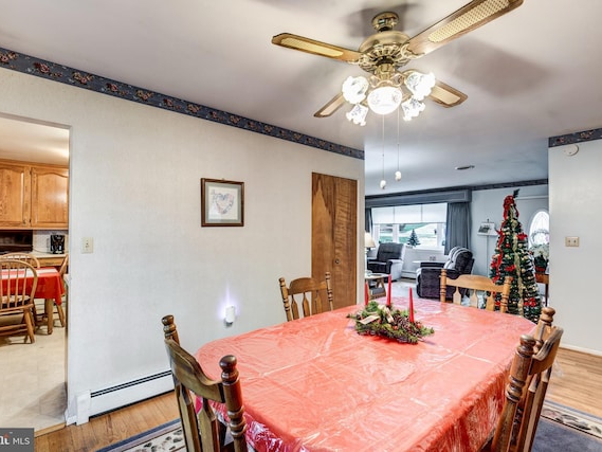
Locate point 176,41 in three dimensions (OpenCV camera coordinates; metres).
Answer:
(-0.71, -1.05, 1.75)

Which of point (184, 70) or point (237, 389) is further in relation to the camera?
point (184, 70)

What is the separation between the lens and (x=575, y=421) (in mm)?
2109

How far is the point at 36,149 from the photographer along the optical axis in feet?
13.3

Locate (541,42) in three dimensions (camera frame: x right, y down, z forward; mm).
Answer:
(1345, -1026, 1736)

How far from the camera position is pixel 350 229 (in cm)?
402

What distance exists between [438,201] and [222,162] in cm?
631

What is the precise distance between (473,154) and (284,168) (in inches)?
107

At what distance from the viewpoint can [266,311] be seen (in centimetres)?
310

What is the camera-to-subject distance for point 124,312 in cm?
225

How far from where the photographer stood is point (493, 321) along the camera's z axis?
74.2 inches

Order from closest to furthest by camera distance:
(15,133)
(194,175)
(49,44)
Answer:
(49,44)
(194,175)
(15,133)

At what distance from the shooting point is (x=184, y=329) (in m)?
2.56

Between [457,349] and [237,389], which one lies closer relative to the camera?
[237,389]

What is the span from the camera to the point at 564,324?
11.3 ft

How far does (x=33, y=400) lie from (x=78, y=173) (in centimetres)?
176

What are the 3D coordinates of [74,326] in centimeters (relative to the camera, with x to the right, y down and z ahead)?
(-153, 68, 207)

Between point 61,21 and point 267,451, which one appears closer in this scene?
point 267,451

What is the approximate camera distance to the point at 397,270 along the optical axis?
8156 mm

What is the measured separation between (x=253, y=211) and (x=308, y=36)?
1.67 metres

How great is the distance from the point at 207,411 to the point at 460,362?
104cm

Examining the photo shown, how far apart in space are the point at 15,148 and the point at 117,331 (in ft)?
11.4

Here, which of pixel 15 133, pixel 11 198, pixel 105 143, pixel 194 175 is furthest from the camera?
pixel 11 198
